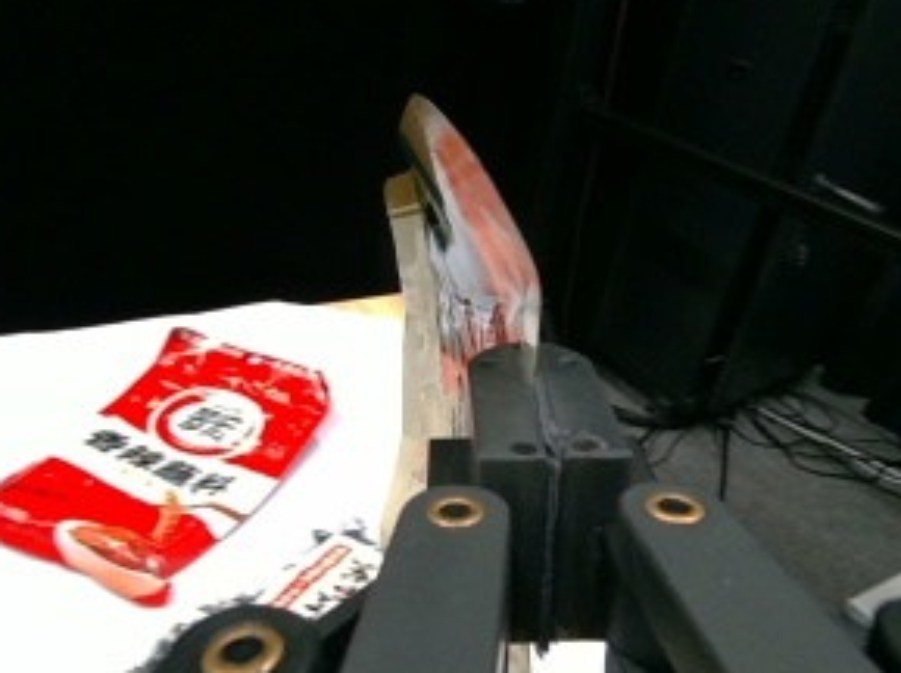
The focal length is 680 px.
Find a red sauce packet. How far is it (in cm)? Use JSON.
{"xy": [144, 490], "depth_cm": 43.0}
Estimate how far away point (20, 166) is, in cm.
111.0
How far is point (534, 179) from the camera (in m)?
1.556
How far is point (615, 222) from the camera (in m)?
1.550
